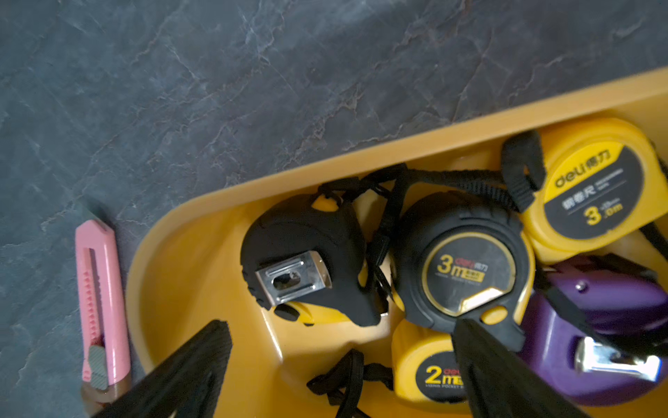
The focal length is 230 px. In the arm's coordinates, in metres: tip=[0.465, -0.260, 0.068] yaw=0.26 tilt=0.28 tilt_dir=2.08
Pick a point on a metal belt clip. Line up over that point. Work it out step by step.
Metal belt clip: pixel (307, 260)
Where the gripper would land: (338, 314)
Offset right in the picture ≈ -0.014 m
Offset up in the picture ≈ 0.025 m
Picture right, in the arm's axes = (cos(yaw), sin(yaw)) = (cos(0.26), sin(0.26)) = (0.966, 0.257)
Picture up, in the arm's axes = (-sin(yaw), cos(yaw)) = (-0.257, 0.966)
Move = offset right × picture right + offset up × picture up = -0.014 × (0.966, 0.257) + 0.025 × (-0.257, 0.966) = (-0.020, 0.021) m
New position = tip + move = (0.465, -0.260) + (-0.020, 0.021) = (0.445, -0.239) m
Length of the move = √((-0.020)² + 0.021²) = 0.029 m
Already lined up (within 0.02 m)? 0.029 ≥ 0.02, so no
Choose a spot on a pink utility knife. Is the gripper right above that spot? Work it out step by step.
Pink utility knife: pixel (101, 300)
Where the gripper would land: (338, 314)
Offset right in the picture ≈ -0.157 m
Offset up in the picture ≈ -0.018 m (as if seen from straight overhead; perspective puts the point's pixel above the landing spot)
Picture right, in the arm's axes = (cos(yaw), sin(yaw)) = (cos(0.26), sin(0.26)) = (0.966, 0.257)
Picture up, in the arm's axes = (-sin(yaw), cos(yaw)) = (-0.257, 0.966)
Move = offset right × picture right + offset up × picture up = -0.157 × (0.966, 0.257) + (-0.018) × (-0.257, 0.966) = (-0.147, -0.058) m
New position = tip + move = (0.465, -0.260) + (-0.147, -0.058) = (0.318, -0.318) m
Length of the move = √((-0.147)² + (-0.058)²) = 0.158 m
Lined up (within 0.02 m)? 0.158 ≥ 0.02, so no
